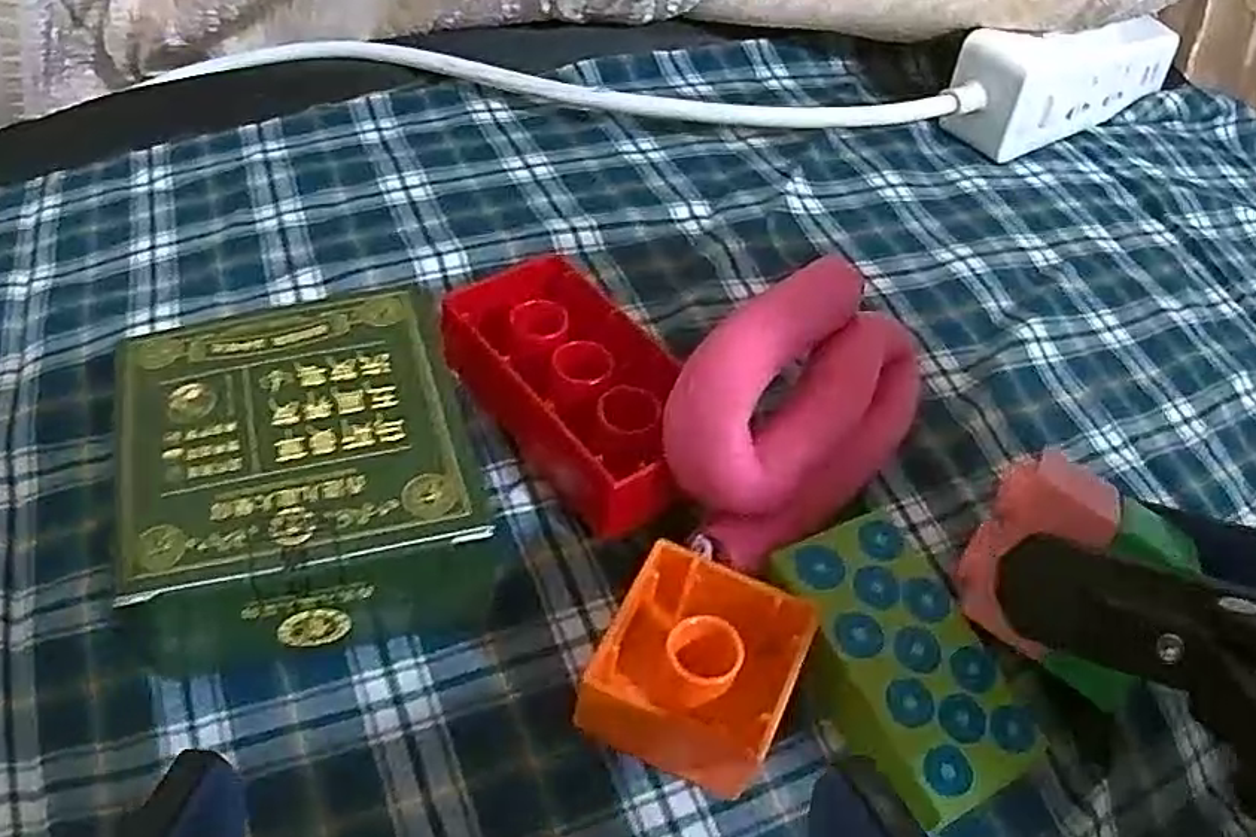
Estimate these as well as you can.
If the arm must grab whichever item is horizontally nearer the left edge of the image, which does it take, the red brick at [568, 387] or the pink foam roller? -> The red brick
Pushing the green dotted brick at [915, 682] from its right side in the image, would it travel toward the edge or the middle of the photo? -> The middle
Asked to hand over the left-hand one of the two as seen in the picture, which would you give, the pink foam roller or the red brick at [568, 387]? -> The red brick
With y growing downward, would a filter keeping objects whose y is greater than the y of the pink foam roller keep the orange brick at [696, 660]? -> Yes
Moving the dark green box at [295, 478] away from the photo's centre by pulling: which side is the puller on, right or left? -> Left
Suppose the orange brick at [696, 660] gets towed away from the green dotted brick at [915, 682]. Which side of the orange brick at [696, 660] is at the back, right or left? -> Right
